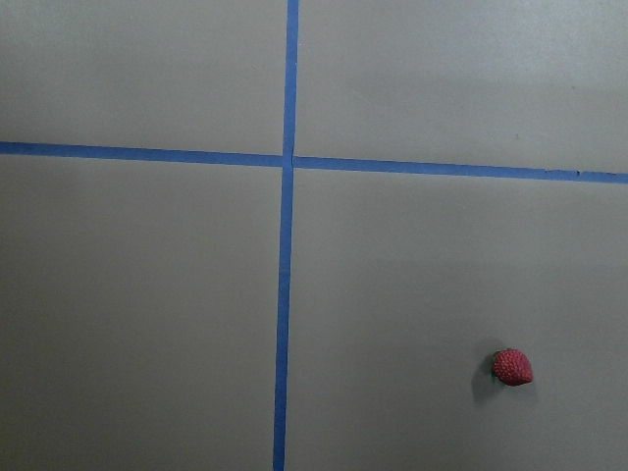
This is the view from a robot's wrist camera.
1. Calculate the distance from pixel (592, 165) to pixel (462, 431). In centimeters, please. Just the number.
26.8
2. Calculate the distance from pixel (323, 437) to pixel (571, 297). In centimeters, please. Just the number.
25.5
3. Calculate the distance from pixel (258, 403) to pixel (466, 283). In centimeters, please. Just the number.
20.9
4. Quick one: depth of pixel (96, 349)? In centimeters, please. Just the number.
37.4
